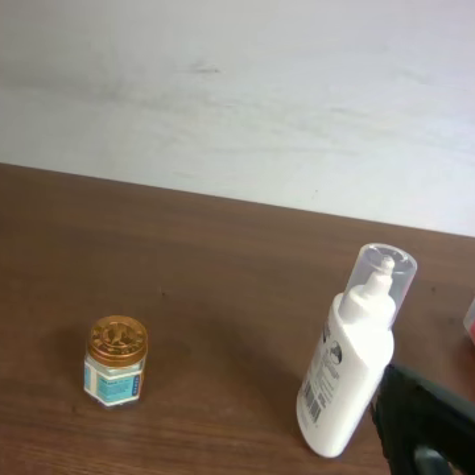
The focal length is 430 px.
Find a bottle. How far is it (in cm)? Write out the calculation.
Position in the image: (352, 355)
Edge pixels: (320, 337), (388, 362)
Span in pixels = √((388 - 320)² + (362 - 337)²) = 72 px
Actual span ≈ 4.0 cm
Distance from the camera = focal length · actual span / span in pixels = 430 · 4.0 / 72 = 23.9 cm
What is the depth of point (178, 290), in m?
0.420
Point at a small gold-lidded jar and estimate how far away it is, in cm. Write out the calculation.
Position in the image: (118, 342)
Edge pixels: (109, 406), (121, 315)
Span in pixels = √((121 - 109)² + (406 - 315)²) = 92 px
Actual span ≈ 6.0 cm
Distance from the camera = focal length · actual span / span in pixels = 430 · 6.0 / 92 = 28.0 cm
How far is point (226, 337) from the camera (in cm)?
36.9
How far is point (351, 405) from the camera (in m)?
0.247
